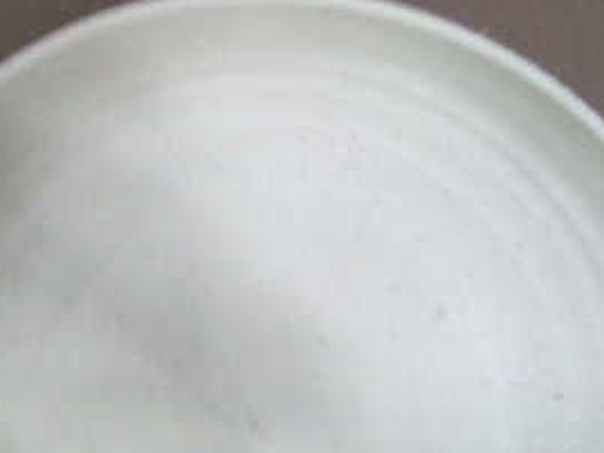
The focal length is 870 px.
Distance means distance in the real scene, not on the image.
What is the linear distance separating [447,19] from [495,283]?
0.198 feet

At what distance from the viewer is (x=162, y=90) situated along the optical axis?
0.627ft

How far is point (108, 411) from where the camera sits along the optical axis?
0.671ft

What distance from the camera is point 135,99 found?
191 mm

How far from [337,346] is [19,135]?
0.087m

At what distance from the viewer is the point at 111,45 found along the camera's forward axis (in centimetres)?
18.5

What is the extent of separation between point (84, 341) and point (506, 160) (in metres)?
0.104

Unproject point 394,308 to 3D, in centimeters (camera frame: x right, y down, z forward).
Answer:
(2.0, 1.9, 20.4)

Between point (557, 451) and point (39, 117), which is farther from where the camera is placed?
point (557, 451)

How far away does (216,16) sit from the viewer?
0.612ft

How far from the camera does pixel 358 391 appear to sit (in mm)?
207

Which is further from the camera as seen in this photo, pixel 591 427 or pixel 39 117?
pixel 591 427

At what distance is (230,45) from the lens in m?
0.189

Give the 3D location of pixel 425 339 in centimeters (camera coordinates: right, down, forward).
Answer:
(2.8, 2.6, 20.6)

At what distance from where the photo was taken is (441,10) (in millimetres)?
199

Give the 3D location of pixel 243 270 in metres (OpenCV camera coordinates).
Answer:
(-0.014, 0.010, 0.202)

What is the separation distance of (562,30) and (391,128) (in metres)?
0.043

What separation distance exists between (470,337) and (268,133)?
66 millimetres

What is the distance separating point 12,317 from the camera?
19.8 cm

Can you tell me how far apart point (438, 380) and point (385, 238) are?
0.116 ft
